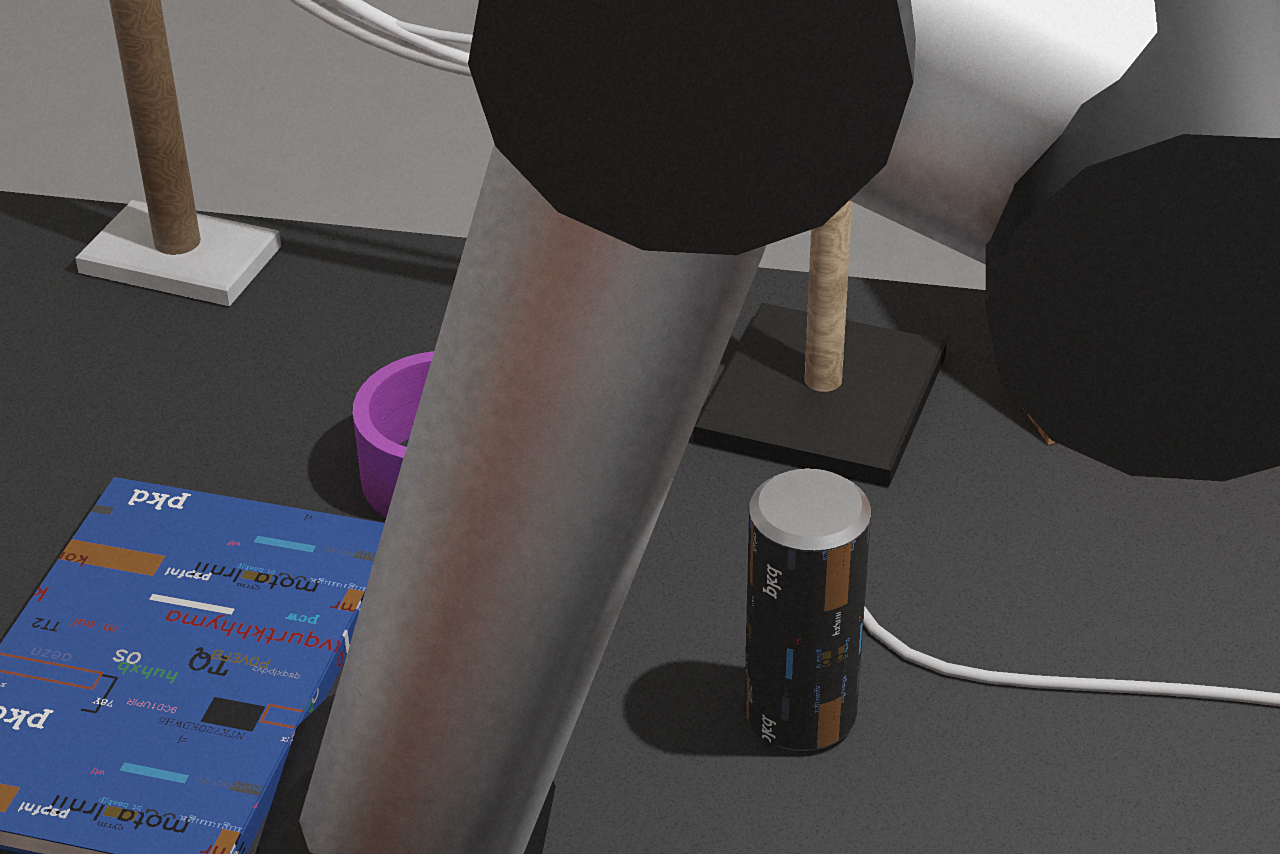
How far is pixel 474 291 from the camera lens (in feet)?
2.075

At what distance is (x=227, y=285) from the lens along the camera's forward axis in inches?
51.19

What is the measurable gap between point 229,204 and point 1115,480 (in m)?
1.525

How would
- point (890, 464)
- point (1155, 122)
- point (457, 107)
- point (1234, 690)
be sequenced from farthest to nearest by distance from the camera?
point (457, 107)
point (890, 464)
point (1234, 690)
point (1155, 122)

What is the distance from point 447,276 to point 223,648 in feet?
1.108

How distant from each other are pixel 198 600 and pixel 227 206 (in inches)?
57.41

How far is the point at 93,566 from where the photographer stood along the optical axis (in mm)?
1114

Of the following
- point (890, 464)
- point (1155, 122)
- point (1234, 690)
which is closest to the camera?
point (1155, 122)

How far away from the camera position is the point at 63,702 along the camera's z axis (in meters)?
1.042

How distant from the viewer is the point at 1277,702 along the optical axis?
1.046 meters

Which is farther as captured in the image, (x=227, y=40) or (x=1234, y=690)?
(x=227, y=40)

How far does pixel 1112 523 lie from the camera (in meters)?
1.151

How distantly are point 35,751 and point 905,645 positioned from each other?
1.354ft

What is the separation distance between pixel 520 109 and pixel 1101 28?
14.7cm

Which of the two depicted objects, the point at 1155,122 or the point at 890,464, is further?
the point at 890,464

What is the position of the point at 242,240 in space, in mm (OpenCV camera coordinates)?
(-239, -112, 1335)

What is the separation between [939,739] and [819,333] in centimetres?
25.3

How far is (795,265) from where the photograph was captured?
239.0 centimetres

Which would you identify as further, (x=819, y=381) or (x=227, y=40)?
(x=227, y=40)

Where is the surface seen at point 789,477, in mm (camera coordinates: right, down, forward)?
(66, 22, 977)

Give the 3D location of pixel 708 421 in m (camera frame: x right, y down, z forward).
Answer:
(0.037, -0.003, 1.196)

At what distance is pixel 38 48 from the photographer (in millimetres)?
2773

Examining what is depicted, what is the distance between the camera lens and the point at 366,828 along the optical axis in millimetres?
768
